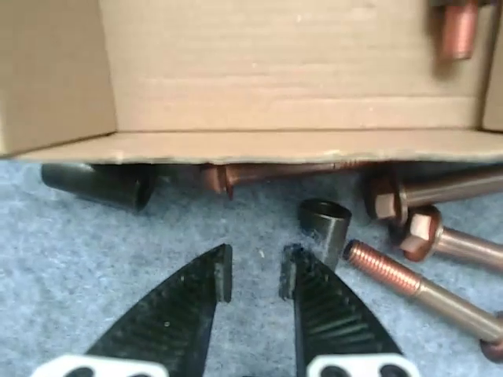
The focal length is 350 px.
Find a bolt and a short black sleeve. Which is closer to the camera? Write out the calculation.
Bolt: pixel (456, 32), depth ≈ 10.2 cm
Short black sleeve: pixel (324, 226), depth ≈ 12.2 cm
Comparison: 10.2 < 12.2
Closer to the camera: bolt
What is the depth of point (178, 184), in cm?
13.3
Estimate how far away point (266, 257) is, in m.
0.138
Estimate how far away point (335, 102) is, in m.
0.119
